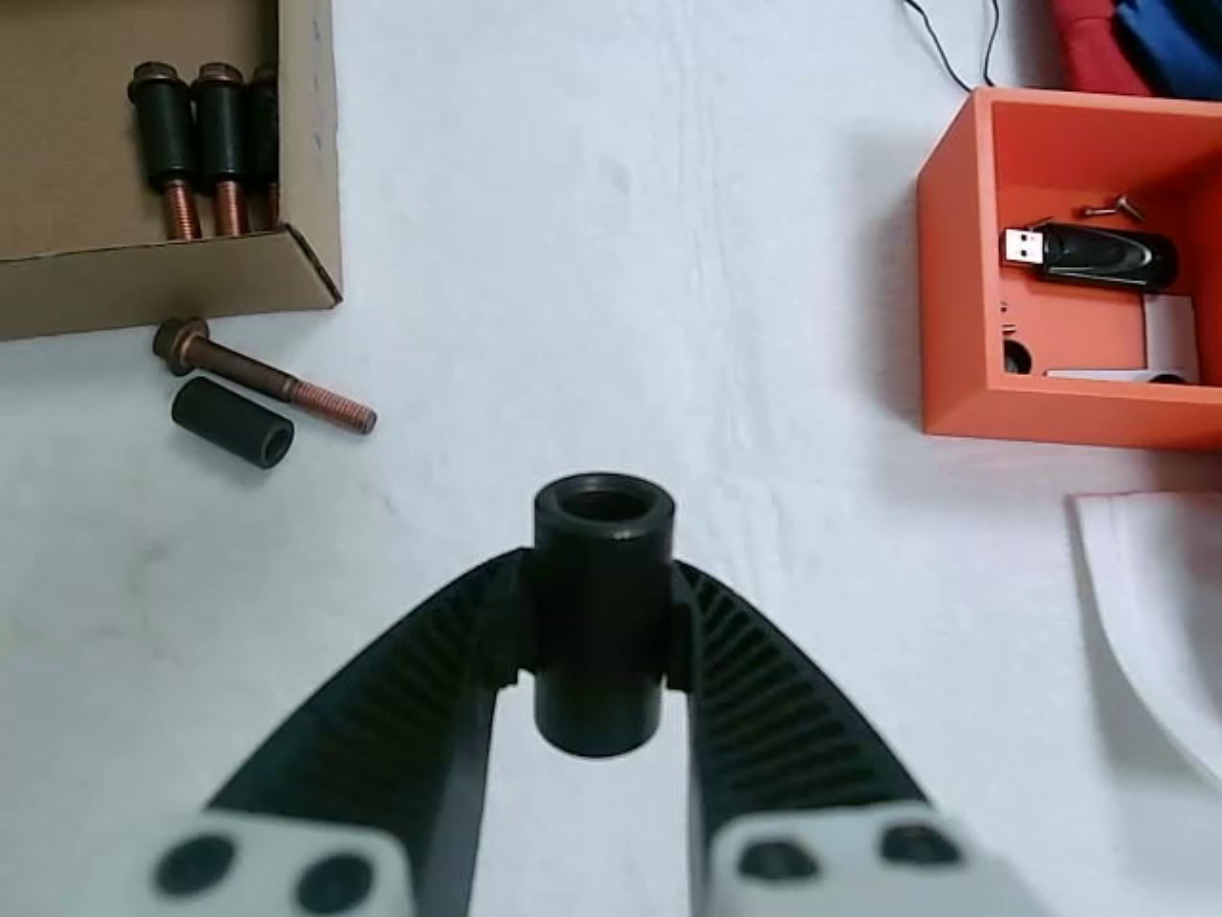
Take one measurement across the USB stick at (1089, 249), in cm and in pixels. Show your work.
Physical size ≈ 2.0 cm
Edges: (1085, 283), (1093, 228)
Apparent size = √((1093 - 1085)² + (283 - 228)²) = 56 px
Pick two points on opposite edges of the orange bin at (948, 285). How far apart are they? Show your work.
Physical size ≈ 11.3 cm
Edges: (1068, 92), (1068, 444)
Apparent size = 444 - 92 = 352 px
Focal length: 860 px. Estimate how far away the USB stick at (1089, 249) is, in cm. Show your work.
Depth = focal length × physical size / apparent size = 860 × 2.0 / 56 = 30.7 cm
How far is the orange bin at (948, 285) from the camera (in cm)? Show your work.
Depth = focal length × physical size / apparent size = 860 × 11.3 / 352 = 27.6 cm
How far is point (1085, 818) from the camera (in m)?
0.267
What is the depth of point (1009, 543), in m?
0.288
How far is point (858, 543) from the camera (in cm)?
28.7
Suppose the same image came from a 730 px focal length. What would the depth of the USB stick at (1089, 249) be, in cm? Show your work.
Depth = focal length × physical size / apparent size = 730 × 2.0 / 56 = 26.1 cm
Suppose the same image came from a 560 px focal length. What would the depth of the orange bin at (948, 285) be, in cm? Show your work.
Depth = focal length × physical size / apparent size = 560 × 11.3 / 352 = 18.0 cm
